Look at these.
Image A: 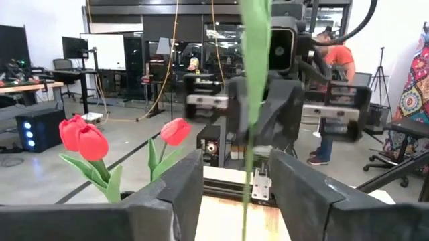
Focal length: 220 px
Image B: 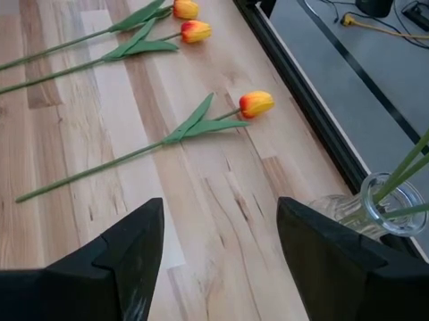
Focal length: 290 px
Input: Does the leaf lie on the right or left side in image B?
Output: left
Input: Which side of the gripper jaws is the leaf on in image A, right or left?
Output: left
